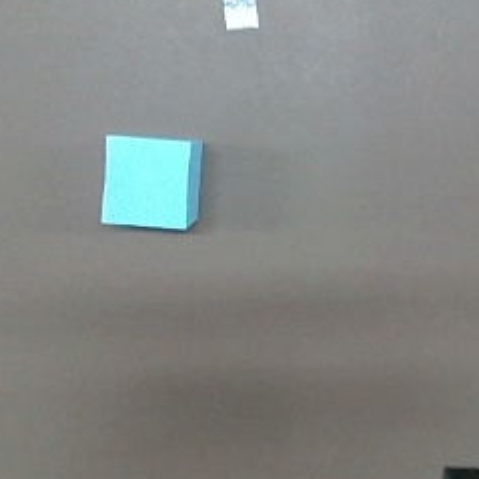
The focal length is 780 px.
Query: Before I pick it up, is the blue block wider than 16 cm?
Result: No.
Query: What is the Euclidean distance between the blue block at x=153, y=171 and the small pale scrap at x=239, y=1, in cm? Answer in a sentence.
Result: The blue block at x=153, y=171 and the small pale scrap at x=239, y=1 sit about 14.7 cm from each other.
